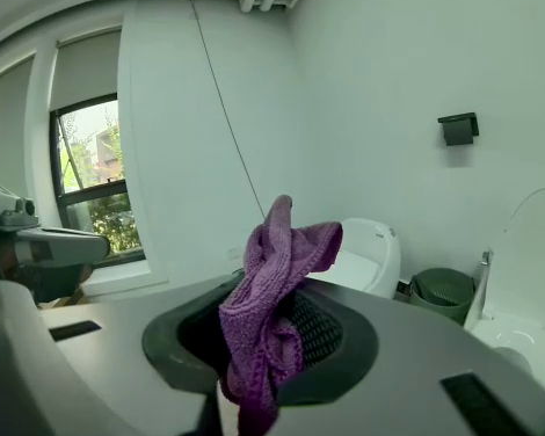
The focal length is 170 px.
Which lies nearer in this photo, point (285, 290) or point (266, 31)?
point (285, 290)

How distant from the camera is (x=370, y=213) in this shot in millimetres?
1223

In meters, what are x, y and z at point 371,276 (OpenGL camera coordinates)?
(0.460, -0.284, -0.768)

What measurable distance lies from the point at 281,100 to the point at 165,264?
1.572 meters

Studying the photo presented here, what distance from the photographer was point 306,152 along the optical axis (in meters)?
1.433

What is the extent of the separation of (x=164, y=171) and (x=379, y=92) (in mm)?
1484

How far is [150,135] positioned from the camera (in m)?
0.923

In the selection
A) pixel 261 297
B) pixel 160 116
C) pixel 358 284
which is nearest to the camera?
pixel 261 297

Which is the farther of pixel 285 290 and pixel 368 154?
pixel 368 154

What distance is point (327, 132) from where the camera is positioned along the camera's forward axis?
1.322 meters

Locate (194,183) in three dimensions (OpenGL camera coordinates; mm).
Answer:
(-536, 223, -1114)

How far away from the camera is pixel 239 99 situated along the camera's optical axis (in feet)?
3.652

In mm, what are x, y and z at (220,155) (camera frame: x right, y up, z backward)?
(-366, 433, -1150)

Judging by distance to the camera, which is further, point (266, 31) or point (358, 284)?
point (266, 31)

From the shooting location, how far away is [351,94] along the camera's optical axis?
988 mm

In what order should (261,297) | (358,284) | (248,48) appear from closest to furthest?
(261,297) < (358,284) < (248,48)

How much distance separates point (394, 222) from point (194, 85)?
1.694m

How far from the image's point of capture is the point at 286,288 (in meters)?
0.090

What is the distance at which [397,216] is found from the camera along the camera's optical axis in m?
1.032

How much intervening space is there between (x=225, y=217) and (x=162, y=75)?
1144 mm

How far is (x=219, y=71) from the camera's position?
1002mm

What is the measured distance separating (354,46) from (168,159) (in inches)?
58.91

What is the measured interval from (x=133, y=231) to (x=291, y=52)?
7.062 feet
